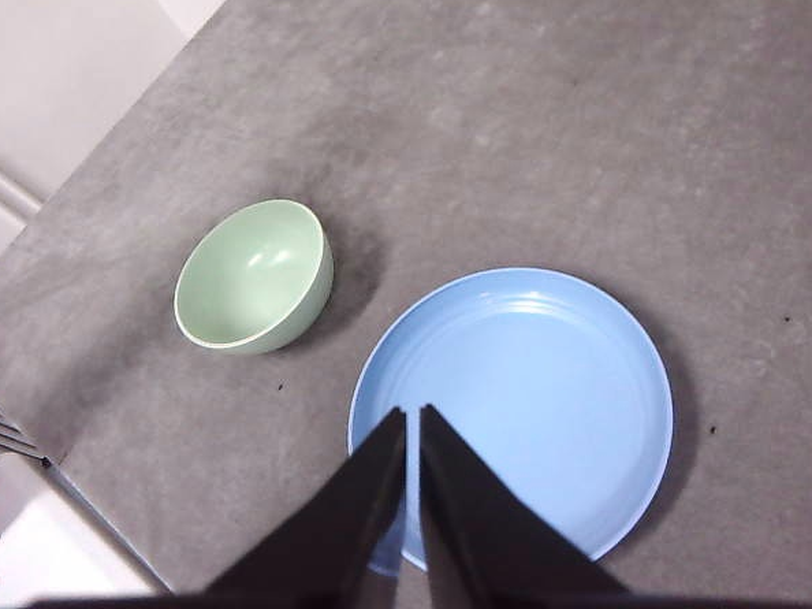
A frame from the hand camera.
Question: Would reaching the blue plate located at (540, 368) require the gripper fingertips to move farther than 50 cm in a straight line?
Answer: no

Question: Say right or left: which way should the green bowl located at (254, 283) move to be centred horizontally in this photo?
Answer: right

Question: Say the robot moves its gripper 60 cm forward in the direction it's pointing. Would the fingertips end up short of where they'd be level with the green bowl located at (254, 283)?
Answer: no

